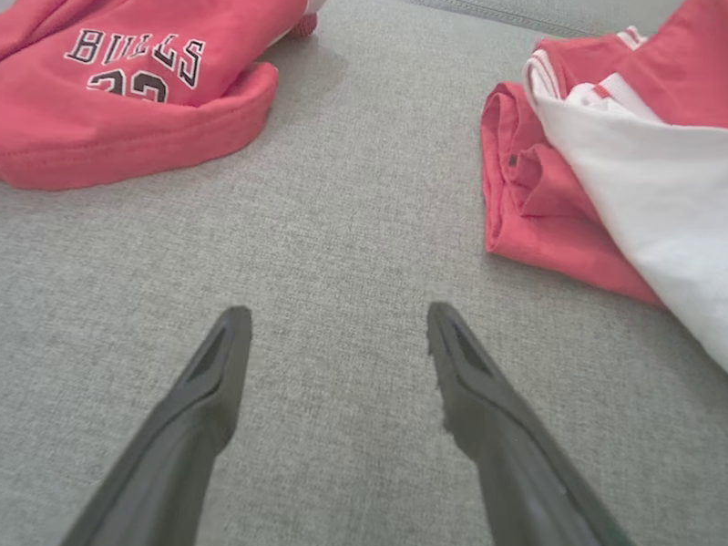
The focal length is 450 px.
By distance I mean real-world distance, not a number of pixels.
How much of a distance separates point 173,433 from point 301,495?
0.071 m

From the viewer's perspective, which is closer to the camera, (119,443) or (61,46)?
(119,443)

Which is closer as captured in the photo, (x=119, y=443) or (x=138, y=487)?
(x=138, y=487)

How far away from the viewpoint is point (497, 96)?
9.04 inches

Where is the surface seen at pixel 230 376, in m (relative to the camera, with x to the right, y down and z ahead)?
(-0.026, 0.020, 0.085)

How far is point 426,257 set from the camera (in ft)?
0.588

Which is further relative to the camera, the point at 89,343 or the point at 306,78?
the point at 306,78

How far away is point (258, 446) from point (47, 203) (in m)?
0.127

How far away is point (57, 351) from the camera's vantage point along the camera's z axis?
137 millimetres

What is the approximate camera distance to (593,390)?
15.8 centimetres

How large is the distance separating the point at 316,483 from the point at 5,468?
0.298ft

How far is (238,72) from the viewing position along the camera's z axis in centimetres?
20.2

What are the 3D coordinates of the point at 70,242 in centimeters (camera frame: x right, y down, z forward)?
(-10.9, -1.2, 15.8)

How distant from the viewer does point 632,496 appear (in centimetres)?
14.1

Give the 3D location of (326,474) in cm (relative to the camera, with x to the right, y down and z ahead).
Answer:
(-1.1, 6.0, 13.1)

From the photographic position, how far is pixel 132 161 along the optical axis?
176 millimetres

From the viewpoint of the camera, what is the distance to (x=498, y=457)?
0.072 metres

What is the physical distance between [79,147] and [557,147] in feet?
0.604

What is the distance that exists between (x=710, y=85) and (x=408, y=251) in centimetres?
12.9

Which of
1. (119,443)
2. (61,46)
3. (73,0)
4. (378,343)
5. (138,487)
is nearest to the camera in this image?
(138,487)

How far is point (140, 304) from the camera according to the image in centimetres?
14.9

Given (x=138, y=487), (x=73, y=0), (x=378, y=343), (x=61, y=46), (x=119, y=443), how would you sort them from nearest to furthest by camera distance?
(x=138, y=487), (x=119, y=443), (x=378, y=343), (x=61, y=46), (x=73, y=0)

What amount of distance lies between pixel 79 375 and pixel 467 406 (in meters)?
0.122
